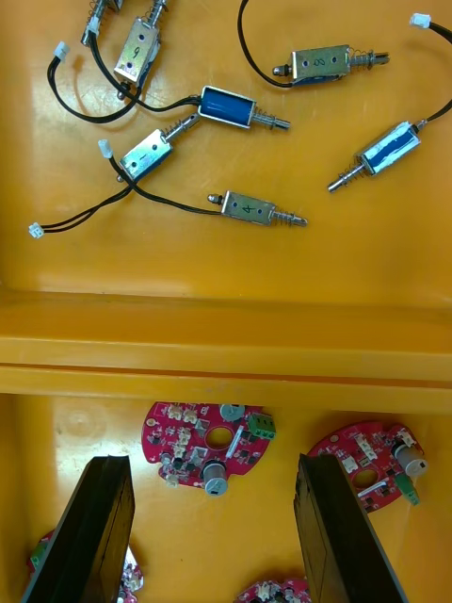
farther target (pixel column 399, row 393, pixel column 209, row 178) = pixel column 209, row 178
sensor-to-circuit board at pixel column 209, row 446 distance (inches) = 10.4
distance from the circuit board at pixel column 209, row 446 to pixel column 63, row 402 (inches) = 4.3
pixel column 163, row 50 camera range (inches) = 8.1
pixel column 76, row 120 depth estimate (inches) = 8.5
